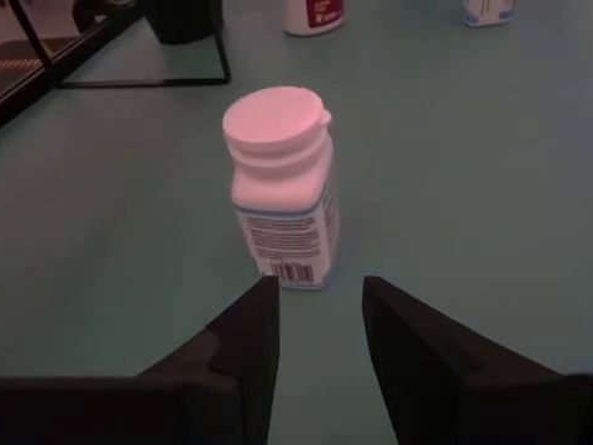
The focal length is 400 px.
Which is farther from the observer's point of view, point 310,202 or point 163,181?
point 163,181

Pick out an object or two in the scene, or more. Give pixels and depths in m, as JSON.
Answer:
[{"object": "white blue-labelled bottle", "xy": [279, 186], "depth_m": 0.150}]

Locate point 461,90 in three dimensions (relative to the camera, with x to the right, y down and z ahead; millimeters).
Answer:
(120, -96, 295)

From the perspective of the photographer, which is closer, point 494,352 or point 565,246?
point 494,352

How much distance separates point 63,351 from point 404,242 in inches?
6.90

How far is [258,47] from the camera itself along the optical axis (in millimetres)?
404

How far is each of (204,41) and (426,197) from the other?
333 mm

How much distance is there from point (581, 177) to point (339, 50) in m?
0.234

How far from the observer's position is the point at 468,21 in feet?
1.185

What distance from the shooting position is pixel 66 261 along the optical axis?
230mm

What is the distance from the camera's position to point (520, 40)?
33.3 cm

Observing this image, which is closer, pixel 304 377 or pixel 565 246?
pixel 304 377

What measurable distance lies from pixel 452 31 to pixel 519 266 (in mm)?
265

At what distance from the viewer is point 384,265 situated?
0.196m

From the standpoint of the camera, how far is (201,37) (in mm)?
443

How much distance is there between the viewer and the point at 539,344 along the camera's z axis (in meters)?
0.159

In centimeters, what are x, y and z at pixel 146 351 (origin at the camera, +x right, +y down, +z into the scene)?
(-6.9, 6.0, 18.1)

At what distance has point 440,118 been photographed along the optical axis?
0.274 meters
